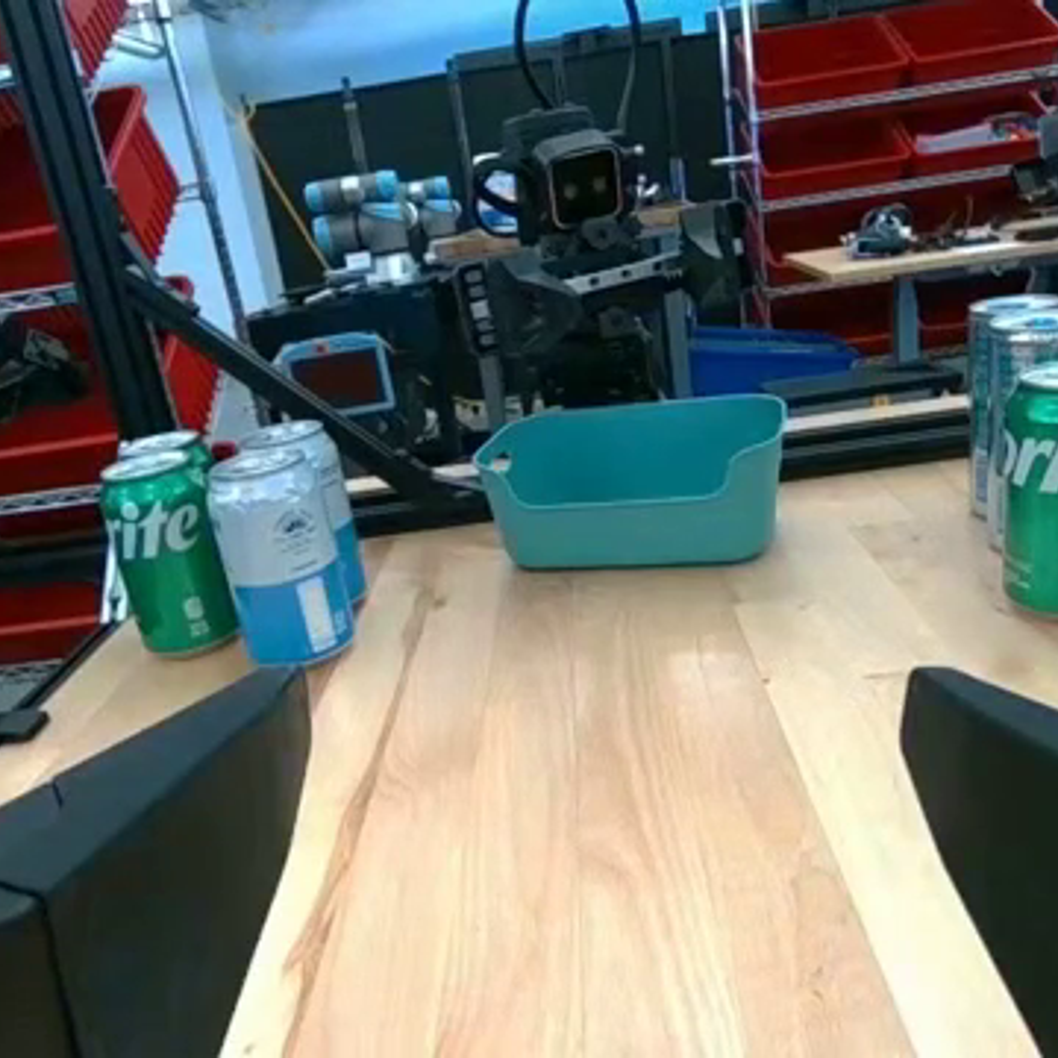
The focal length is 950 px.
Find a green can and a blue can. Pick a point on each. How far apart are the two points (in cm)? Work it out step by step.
Green can: pixel (154, 489), depth: about 56.1 cm
Blue can: pixel (298, 436), depth: about 58.3 cm
Offset across the image: about 8.7 cm
Depth offset = 58.3 - 56.1 = 2.2 cm
Distance = sqrt(offset across the image^2 + depth offset^2) = sqrt(8.7^2 + 2.2^2) = 9.0 cm
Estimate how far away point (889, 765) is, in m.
0.39
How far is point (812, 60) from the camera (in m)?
2.80
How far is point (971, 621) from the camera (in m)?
0.49
